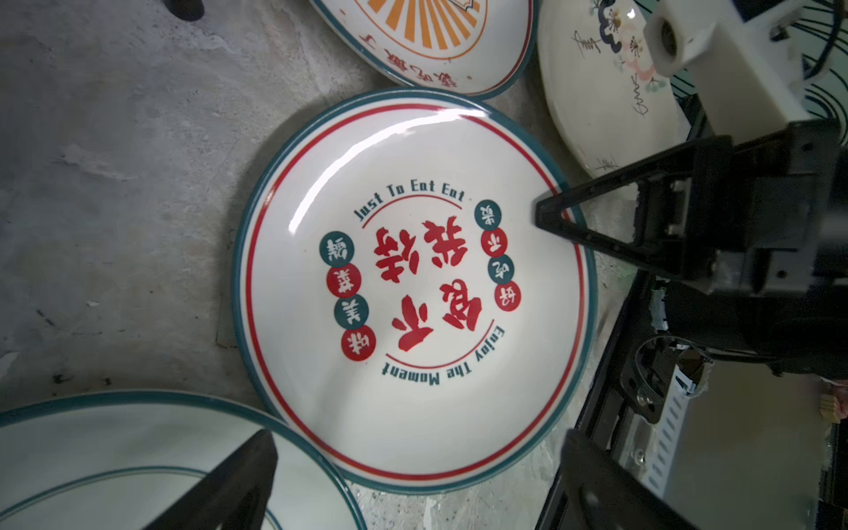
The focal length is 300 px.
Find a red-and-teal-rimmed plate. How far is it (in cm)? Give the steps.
Location: (413, 310)
Edge pixels: (272, 160), (560, 414)
Apparent size = sqrt((560 - 272)**2 + (414 - 160)**2) = 384 px
Physical size ~ 21.3 cm
Distance = focal length * physical size / apparent size = 300 * 21.3 / 384 = 16.6 cm
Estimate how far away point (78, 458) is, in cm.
11.2
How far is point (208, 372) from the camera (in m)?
0.14
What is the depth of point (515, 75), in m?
0.22
